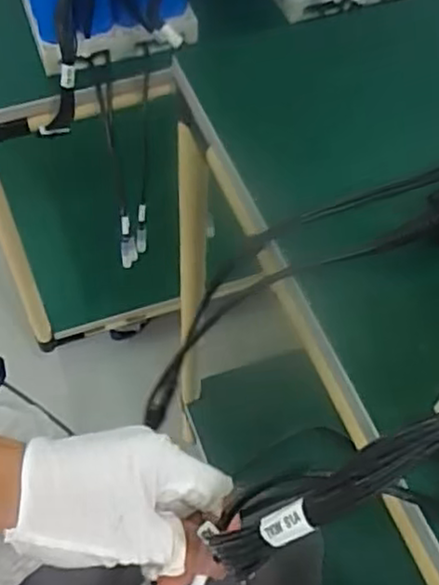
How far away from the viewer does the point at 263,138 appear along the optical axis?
0.750m

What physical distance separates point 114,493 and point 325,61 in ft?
1.579

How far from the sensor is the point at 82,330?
42.95 inches

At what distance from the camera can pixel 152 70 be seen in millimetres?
753

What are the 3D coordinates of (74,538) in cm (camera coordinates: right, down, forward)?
(-6.9, 11.6, 31.5)

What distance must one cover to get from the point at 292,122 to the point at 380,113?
0.287ft

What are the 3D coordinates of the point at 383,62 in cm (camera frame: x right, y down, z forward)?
(14.9, -21.3, 65.5)

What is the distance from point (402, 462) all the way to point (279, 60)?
50.5 cm

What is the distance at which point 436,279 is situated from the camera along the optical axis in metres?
0.436

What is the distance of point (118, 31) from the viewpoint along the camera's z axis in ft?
2.400

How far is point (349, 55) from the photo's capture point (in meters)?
0.648

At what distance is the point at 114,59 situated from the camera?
760 millimetres

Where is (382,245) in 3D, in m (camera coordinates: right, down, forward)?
(0.099, -0.029, 0.436)

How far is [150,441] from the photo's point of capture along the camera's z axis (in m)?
0.341

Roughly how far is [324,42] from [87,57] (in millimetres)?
266

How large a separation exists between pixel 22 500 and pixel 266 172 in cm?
54.4

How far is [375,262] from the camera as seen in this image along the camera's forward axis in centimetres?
43.8

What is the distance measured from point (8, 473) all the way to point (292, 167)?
54.2cm
